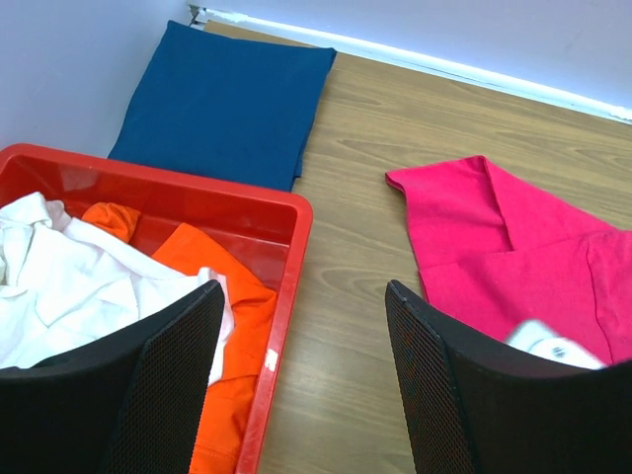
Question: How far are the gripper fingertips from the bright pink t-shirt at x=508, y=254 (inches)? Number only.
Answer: 12.7

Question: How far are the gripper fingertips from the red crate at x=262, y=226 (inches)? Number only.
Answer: 9.3

